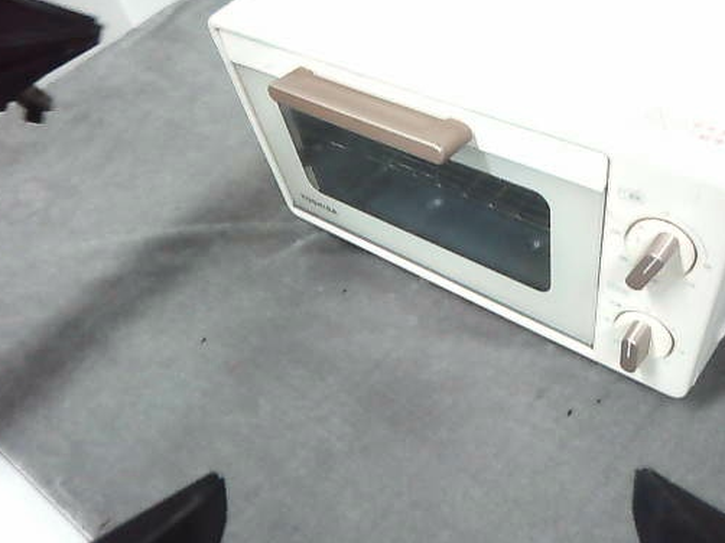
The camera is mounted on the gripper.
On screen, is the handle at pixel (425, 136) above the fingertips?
Yes.
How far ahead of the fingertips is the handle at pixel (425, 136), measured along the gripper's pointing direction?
Approximately 0.261 m.
